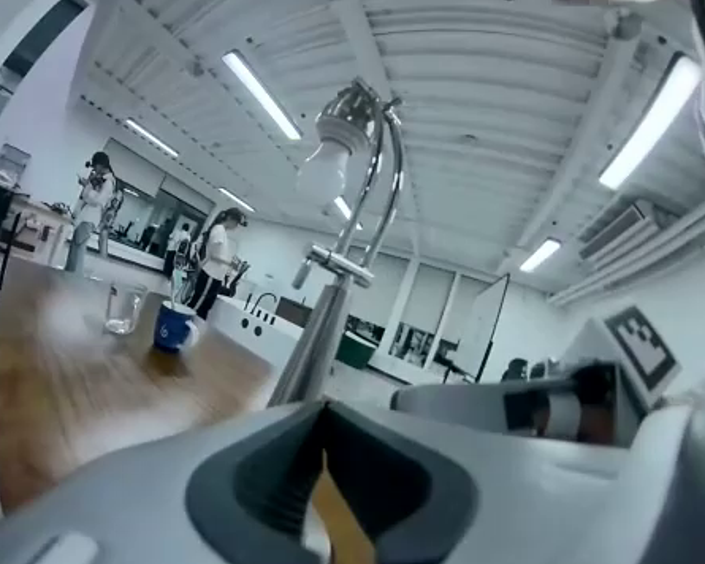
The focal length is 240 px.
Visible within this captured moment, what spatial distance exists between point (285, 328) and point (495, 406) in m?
2.103

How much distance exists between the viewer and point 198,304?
202.5 centimetres

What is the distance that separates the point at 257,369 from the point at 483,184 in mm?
2926

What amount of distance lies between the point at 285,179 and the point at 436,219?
8.510 ft

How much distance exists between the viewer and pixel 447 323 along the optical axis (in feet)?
14.561

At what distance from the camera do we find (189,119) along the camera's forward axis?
2.600 metres

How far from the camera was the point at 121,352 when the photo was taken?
0.281 meters

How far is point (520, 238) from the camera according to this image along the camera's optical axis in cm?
305.9

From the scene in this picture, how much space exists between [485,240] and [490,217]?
2.279 ft

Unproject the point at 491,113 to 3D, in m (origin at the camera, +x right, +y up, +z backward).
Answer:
(1.161, 1.340, -1.597)

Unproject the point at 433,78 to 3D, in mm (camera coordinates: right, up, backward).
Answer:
(665, 1540, -1491)

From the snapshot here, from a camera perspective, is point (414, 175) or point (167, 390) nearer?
point (167, 390)

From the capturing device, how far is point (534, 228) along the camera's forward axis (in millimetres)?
2672

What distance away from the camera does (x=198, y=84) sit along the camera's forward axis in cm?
191.9

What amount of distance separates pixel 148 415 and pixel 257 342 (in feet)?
6.391

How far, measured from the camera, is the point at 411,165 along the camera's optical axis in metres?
2.640

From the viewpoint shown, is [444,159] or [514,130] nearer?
[514,130]

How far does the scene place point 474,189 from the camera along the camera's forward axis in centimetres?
264.0

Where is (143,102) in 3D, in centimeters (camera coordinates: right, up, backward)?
(-294.9, 271.4, -219.2)

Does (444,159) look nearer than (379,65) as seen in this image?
No

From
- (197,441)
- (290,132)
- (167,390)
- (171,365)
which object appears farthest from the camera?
(290,132)

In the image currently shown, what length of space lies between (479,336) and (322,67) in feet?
8.880

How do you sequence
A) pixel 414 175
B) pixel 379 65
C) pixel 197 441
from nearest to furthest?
pixel 197 441
pixel 379 65
pixel 414 175
